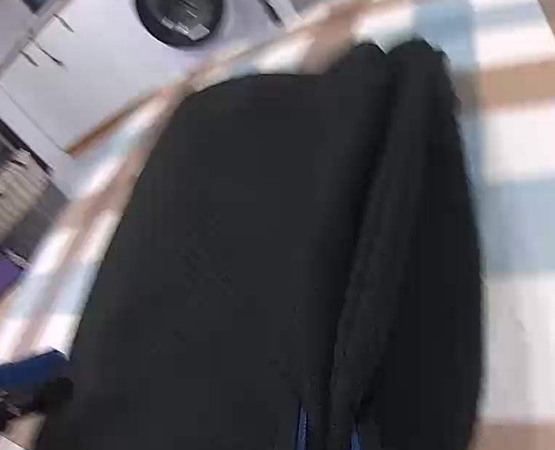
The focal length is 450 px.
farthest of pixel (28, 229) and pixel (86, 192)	pixel (28, 229)
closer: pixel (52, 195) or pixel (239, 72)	pixel (239, 72)
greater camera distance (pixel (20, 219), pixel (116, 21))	pixel (116, 21)
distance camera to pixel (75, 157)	2.97 meters
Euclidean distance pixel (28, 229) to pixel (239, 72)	1.32 meters
